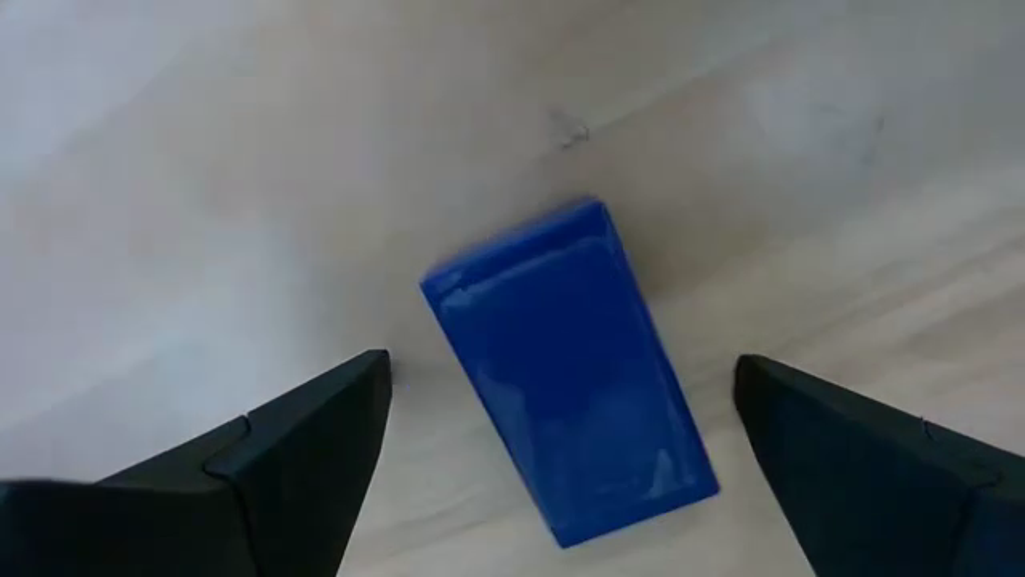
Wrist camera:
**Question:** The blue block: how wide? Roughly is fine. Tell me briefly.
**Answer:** Just about 3 cm.

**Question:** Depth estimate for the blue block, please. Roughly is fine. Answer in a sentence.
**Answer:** That's 9 cm.

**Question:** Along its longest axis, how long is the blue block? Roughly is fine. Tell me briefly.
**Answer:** 6 cm.

